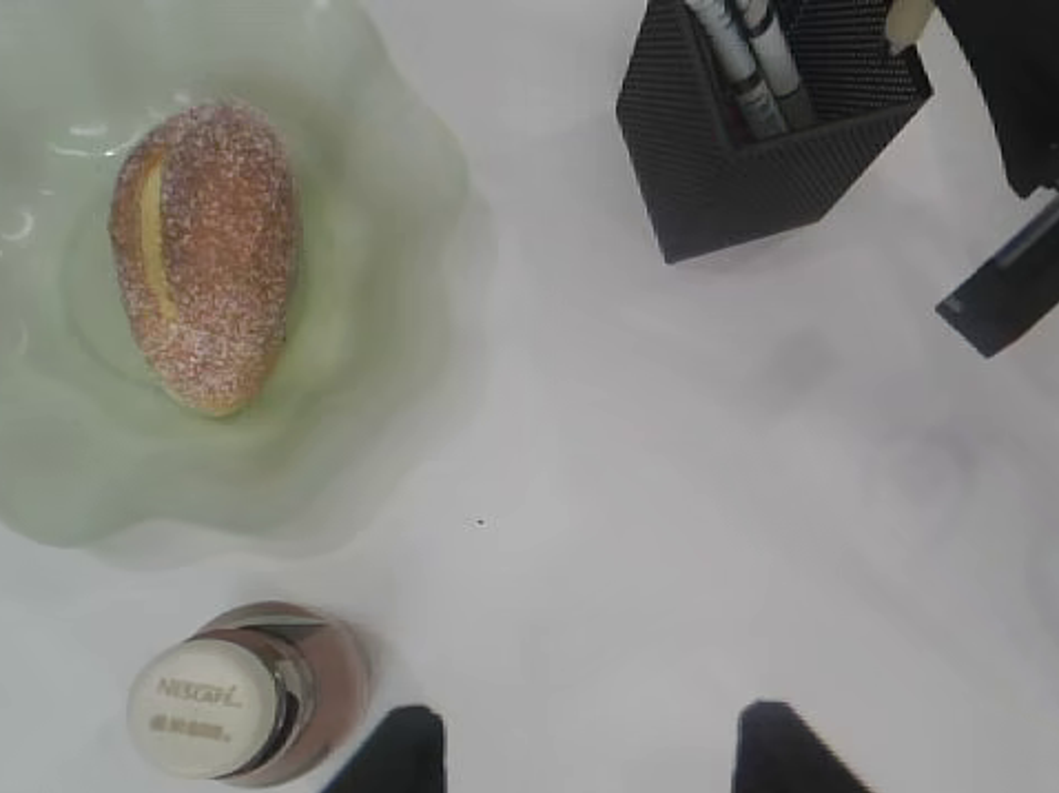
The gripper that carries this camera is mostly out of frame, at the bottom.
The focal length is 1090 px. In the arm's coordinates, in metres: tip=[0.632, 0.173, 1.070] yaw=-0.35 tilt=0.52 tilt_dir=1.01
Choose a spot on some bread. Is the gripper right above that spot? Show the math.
Bread: pixel (202, 227)
Where the gripper would land: (486, 683)
Offset right in the image ≈ -0.101 m
Offset up in the image ≈ 0.154 m
Image right, in the arm's axes = (cos(yaw), sin(yaw)) = (cos(-0.35), sin(-0.35)) = (0.939, -0.343)
Image up, in the arm's axes = (-sin(yaw), cos(yaw)) = (0.343, 0.939)
Move = offset right · image right + offset up · image up = -0.101 · (0.939, -0.343) + 0.154 · (0.343, 0.939) = (-0.042, 0.179) m
New position = tip + move = (0.632, 0.173) + (-0.042, 0.179) = (0.590, 0.352) m
Length of the move = √((-0.042)² + 0.179²) = 0.184 m
Lined up (within 0.02 m)? 0.184 ≥ 0.02, so no
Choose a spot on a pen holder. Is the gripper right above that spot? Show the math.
Pen holder: pixel (718, 189)
Where the gripper would land: (486, 683)
Offset right in the image ≈ 0.074 m
Offset up in the image ≈ 0.171 m
Image right, in the arm's axes = (cos(yaw), sin(yaw)) = (cos(-0.35), sin(-0.35)) = (0.939, -0.343)
Image up, in the arm's axes = (-sin(yaw), cos(yaw)) = (0.343, 0.939)
Move = offset right · image right + offset up · image up = 0.074 · (0.939, -0.343) + 0.171 · (0.343, 0.939) = (0.128, 0.135) m
New position = tip + move = (0.632, 0.173) + (0.128, 0.135) = (0.760, 0.308) m
Length of the move = √(0.128² + 0.135²) = 0.186 m
Lined up (within 0.02 m)? 0.186 ≥ 0.02, so no
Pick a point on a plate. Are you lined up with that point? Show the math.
Plate: pixel (5, 109)
Where the gripper would land: (486, 683)
Offset right in the image ≈ -0.182 m
Offset up in the image ≈ 0.210 m
Image right, in the arm's axes = (cos(yaw), sin(yaw)) = (cos(-0.35), sin(-0.35)) = (0.939, -0.343)
Image up, in the arm's axes = (-sin(yaw), cos(yaw)) = (0.343, 0.939)
Move = offset right · image right + offset up · image up = -0.182 · (0.939, -0.343) + 0.210 · (0.343, 0.939) = (-0.099, 0.260) m
New position = tip + move = (0.632, 0.173) + (-0.099, 0.260) = (0.533, 0.433) m
Length of the move = √((-0.099)² + 0.260²) = 0.278 m
Lined up (within 0.02 m)? 0.278 ≥ 0.02, so no
